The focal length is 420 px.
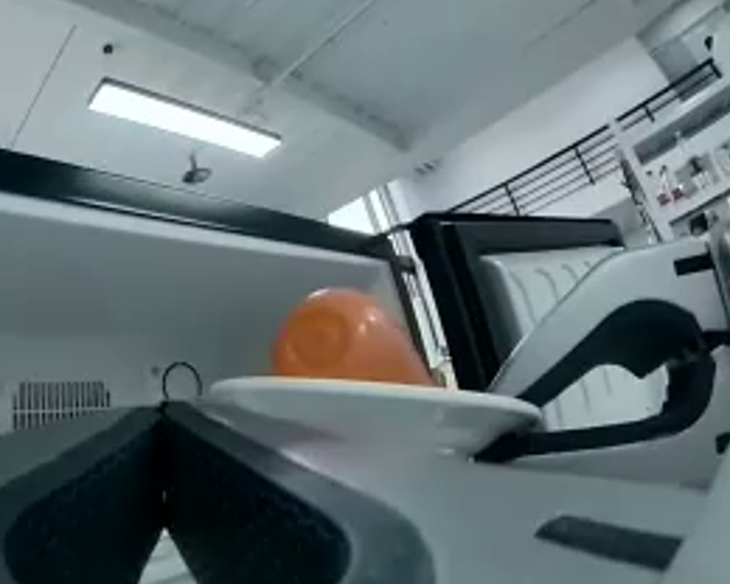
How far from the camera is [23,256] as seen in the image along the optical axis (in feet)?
0.48

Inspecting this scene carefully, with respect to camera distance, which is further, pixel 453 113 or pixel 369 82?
pixel 453 113

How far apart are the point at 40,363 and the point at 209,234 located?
204 mm

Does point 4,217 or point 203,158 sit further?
point 203,158

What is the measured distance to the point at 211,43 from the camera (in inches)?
71.09

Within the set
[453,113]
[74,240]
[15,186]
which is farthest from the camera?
[453,113]

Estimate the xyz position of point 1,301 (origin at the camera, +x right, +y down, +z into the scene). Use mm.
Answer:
(-205, 16, 187)

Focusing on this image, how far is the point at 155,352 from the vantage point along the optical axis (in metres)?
0.36

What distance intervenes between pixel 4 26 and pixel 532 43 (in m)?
3.35

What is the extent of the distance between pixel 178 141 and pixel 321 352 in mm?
2921

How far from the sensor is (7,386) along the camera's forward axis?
24.0cm

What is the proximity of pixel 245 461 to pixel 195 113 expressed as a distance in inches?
82.91

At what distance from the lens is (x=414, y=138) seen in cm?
360.7

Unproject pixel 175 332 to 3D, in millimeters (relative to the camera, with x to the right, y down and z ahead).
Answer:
(-169, 43, 371)

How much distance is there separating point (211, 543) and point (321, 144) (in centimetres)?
339.1

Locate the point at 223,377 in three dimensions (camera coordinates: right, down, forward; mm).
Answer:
(-136, 91, 422)

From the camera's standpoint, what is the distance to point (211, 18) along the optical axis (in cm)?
170.9

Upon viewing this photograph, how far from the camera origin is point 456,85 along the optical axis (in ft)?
10.14

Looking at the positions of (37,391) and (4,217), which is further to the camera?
(37,391)

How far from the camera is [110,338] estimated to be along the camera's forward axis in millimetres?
323

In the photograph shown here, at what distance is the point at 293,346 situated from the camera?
13.2cm

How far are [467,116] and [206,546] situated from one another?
12.134 feet

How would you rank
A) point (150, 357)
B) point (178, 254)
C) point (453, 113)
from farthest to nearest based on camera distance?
point (453, 113), point (150, 357), point (178, 254)
